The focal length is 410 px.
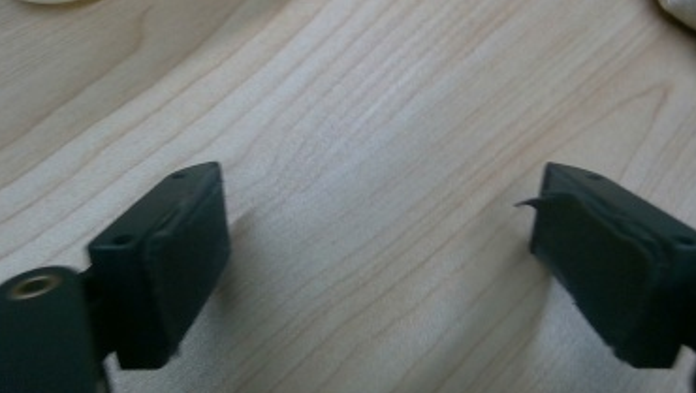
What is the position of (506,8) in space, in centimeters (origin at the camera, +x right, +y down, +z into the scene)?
(5.3, -6.3, 13.4)

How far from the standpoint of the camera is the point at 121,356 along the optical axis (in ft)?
0.218

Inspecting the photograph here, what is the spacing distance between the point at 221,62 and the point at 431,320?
0.095 meters

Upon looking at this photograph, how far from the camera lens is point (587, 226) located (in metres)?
0.075

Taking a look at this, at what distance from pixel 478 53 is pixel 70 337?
123 mm

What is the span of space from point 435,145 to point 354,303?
48 mm

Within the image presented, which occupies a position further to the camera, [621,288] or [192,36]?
[192,36]

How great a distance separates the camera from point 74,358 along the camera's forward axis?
4.9 centimetres

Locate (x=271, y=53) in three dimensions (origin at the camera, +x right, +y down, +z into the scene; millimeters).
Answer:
(-23, -44, 125)

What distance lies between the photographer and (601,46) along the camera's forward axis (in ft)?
0.419

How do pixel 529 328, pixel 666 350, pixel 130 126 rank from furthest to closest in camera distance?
pixel 130 126
pixel 529 328
pixel 666 350

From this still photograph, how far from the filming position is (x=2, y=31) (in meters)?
0.128

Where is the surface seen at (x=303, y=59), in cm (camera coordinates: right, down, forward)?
(-1.4, -4.2, 12.5)

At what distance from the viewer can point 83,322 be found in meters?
0.054

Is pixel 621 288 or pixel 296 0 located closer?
pixel 621 288

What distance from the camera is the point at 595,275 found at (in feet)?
0.241

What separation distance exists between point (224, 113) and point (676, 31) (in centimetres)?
14.6

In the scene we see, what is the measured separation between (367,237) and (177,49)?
0.275 ft

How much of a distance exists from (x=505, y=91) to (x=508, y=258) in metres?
0.051

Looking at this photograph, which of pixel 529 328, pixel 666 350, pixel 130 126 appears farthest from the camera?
pixel 130 126

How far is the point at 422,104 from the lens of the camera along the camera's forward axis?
11.8 cm

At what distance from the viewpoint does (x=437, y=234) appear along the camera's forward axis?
10.3 centimetres

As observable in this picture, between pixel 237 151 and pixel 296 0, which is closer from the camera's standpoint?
pixel 237 151
